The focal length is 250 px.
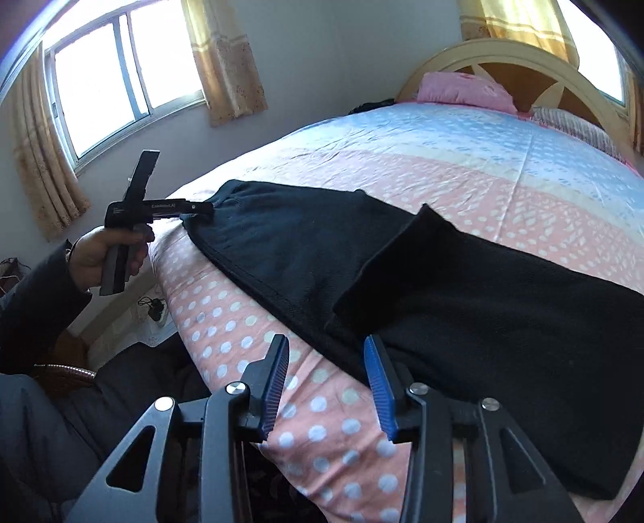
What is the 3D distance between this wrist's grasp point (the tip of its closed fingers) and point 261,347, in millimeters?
64

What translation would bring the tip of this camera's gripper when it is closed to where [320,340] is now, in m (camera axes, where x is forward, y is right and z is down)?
(0.030, -0.004, 0.006)

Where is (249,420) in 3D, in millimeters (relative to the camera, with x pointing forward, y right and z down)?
(66, -24, 46)

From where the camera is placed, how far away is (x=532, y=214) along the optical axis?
0.213 meters

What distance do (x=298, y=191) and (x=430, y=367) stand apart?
10.71 inches

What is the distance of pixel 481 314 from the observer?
0.435 ft

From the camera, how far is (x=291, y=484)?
4.04 inches

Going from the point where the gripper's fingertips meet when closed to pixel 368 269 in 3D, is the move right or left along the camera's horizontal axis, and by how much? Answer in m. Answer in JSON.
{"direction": "right", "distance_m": 0.026}

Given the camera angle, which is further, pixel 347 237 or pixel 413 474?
pixel 347 237

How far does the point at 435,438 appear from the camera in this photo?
5.2 cm

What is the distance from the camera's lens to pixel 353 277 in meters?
0.189

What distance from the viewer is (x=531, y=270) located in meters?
0.144

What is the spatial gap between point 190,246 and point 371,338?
290 millimetres

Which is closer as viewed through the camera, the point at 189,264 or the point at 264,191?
the point at 189,264

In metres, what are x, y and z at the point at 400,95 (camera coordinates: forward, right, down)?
(1.504, 0.603, -1.431)

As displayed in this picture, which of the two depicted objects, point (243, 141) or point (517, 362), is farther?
point (243, 141)

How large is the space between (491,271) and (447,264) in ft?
0.122

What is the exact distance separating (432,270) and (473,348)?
0.064m

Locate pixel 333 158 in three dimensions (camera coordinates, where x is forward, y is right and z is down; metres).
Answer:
(0.447, 0.018, -0.232)

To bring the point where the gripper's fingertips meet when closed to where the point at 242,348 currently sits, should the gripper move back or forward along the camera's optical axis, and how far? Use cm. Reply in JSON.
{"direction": "forward", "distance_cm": 4.3}

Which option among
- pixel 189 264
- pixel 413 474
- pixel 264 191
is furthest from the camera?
pixel 264 191

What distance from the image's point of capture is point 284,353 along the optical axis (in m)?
0.112

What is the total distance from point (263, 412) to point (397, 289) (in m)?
0.116

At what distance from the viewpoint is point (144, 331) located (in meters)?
1.029

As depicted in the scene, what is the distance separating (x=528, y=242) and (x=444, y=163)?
230 mm

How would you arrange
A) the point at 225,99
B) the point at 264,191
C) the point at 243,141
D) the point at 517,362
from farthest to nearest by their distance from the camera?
the point at 243,141 → the point at 225,99 → the point at 264,191 → the point at 517,362

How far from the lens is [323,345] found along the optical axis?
0.157 meters
